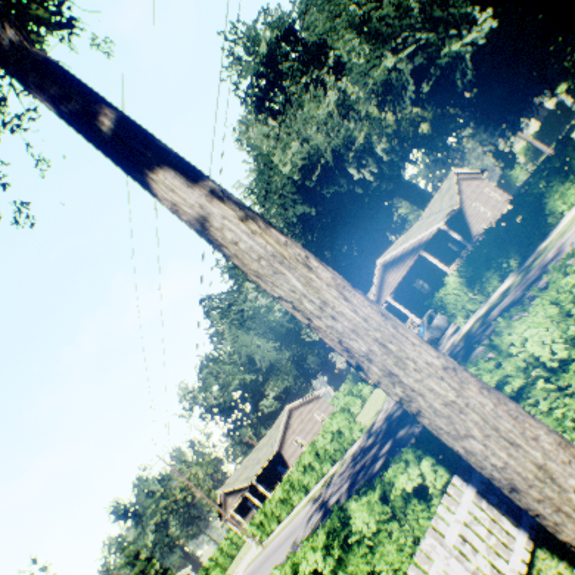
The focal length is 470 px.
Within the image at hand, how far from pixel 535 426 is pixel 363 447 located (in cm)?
2442

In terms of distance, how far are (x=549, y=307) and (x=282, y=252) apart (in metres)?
3.23

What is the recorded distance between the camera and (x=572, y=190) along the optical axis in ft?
62.5

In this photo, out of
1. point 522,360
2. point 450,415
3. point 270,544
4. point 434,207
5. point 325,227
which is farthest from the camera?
point 325,227

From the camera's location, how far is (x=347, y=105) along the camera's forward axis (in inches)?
2160

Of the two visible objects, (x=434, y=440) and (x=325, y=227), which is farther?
(x=325, y=227)

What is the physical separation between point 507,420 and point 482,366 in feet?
6.76

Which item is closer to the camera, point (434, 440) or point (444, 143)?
point (434, 440)

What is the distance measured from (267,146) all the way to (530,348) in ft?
199

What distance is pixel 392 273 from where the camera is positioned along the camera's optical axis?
36400 millimetres

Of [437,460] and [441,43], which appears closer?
[437,460]

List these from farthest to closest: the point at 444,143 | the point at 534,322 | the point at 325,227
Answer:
the point at 444,143 → the point at 325,227 → the point at 534,322

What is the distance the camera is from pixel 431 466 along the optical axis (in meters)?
6.78

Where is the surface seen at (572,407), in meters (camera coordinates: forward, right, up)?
(5.23, 3.33, -1.40)

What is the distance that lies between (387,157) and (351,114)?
6.30 metres

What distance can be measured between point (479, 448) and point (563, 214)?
1912 centimetres

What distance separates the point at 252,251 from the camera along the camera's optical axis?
4563 millimetres

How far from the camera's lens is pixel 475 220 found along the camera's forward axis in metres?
36.4

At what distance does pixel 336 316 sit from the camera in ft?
14.0

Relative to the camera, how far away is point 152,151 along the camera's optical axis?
16.5 feet

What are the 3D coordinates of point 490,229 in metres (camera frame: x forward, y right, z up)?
(21.58, 9.51, 2.69)

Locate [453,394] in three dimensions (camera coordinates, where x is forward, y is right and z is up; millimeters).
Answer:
(3938, 1437, -922)

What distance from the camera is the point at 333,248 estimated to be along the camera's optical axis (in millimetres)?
58334
